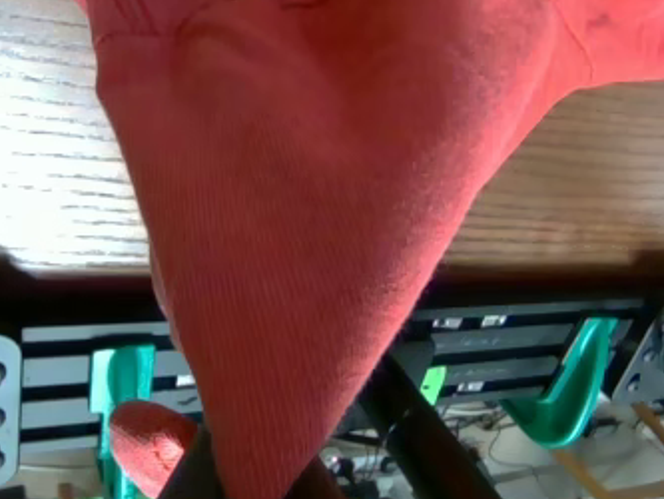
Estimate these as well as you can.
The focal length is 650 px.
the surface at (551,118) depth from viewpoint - 28.6 centimeters.
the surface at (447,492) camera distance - 23.7 centimeters.
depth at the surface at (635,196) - 33.8 centimeters.
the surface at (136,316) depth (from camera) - 23.1 centimeters.
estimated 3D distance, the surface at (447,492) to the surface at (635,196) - 18.5 centimeters.
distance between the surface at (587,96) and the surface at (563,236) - 7.2 centimeters.
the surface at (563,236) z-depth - 33.0 centimeters.
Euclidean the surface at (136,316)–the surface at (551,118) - 19.0 centimeters.
